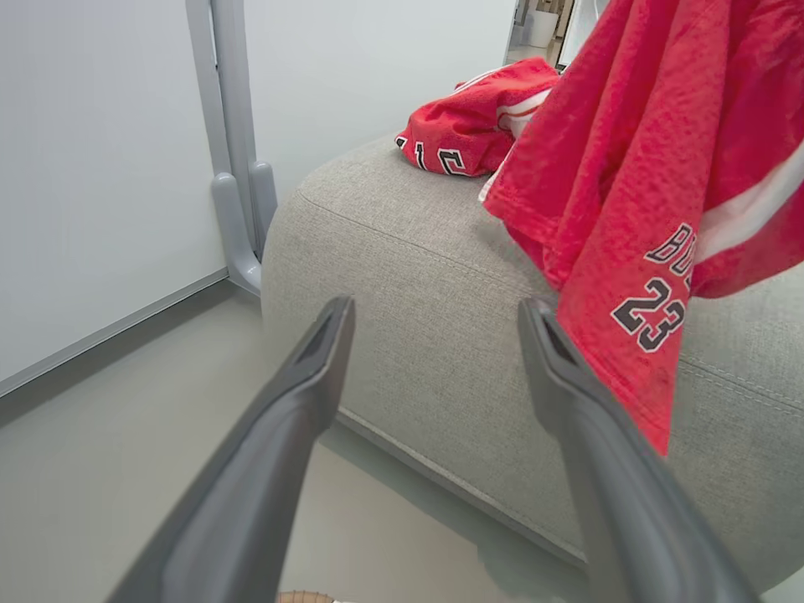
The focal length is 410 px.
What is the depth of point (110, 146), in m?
0.475
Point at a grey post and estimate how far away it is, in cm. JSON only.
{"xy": [239, 167], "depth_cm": 63.7}
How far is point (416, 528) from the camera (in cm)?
49.5
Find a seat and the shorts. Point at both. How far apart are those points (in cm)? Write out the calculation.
Seat: pixel (425, 277), depth ≈ 34.5 cm
Shorts: pixel (675, 167), depth ≈ 20.5 cm
Difference across the image ≈ 13.5 cm
Depth difference = 34.5 - 20.5 = 14.0 cm
Total distance = sqrt(difference across the image^2 + depth difference^2) = sqrt(13.5^2 + 14.0^2) = 19.4 cm
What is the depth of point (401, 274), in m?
0.353
